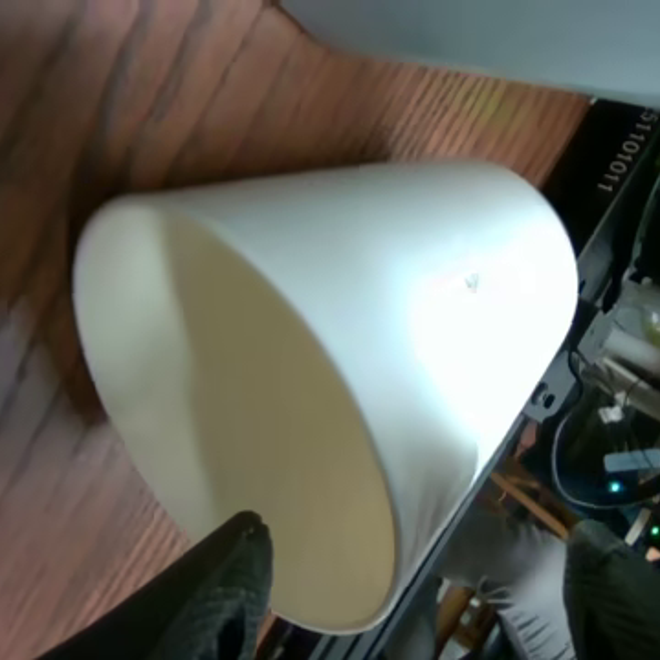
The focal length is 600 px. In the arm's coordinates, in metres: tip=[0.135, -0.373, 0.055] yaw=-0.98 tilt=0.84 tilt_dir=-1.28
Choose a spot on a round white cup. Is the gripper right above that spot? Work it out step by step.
Round white cup: at (384, 312)
Going straight down, the gripper lands at: (195, 354)
Offset right in the image ≈ 0.011 m
Offset up in the image ≈ 0.031 m
Image right, in the arm's axes = (cos(yaw), sin(yaw)) = (cos(-0.98), sin(-0.98)) = (0.557, -0.830)
Image up, in the arm's axes = (-sin(yaw), cos(yaw)) = (0.830, 0.557)
Move = offset right * image right + offset up * image up = 0.011 * (0.557, -0.830) + 0.031 * (0.830, 0.557) = (0.032, 0.008) m
Goal = tip + move = (0.135, -0.373) + (0.032, 0.008) = (0.167, -0.365) m
Distance to move = sqrt(0.032^2 + 0.008^2) = 0.033 m
Lined up (within 0.02 m)? 0.033 >= 0.02, so no
